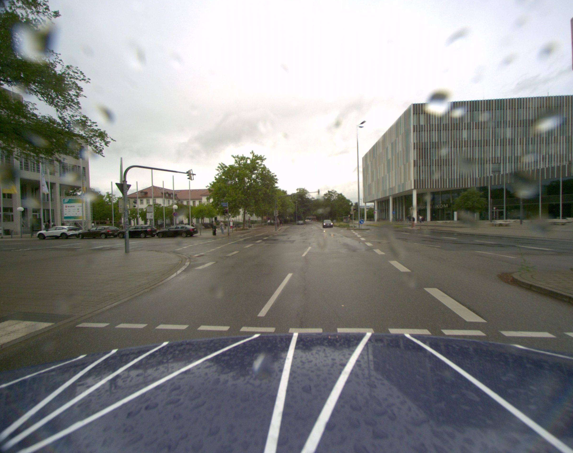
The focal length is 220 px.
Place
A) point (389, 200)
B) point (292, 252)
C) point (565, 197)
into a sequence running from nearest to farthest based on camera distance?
1. point (292, 252)
2. point (565, 197)
3. point (389, 200)

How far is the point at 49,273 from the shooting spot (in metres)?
7.91

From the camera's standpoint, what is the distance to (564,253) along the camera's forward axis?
8274mm

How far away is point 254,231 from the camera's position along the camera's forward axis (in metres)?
32.3

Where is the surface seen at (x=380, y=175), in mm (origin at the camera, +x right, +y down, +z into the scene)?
(31878, -17300, 71723)

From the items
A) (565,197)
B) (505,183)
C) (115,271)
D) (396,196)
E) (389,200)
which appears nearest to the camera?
(115,271)

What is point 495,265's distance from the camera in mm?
6423

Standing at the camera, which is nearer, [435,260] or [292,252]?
[435,260]

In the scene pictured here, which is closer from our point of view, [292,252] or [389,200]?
[292,252]

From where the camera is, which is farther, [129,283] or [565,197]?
[565,197]

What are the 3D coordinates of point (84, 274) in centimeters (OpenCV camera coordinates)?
(-691, 163, 777)

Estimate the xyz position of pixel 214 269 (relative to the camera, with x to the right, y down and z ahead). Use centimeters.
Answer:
(-274, 163, 850)

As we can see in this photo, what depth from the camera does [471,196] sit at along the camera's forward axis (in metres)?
33.9

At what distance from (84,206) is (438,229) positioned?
46335mm

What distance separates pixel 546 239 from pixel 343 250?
1526 cm

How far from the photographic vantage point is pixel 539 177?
39.6 m

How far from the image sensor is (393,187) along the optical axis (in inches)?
2415

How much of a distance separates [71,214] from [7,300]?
34679 millimetres

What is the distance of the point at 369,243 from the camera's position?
43.5 feet

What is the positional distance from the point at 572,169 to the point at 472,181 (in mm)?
14324

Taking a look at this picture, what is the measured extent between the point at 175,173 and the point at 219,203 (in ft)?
50.1

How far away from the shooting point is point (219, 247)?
14.7m

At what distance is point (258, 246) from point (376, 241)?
7943 millimetres
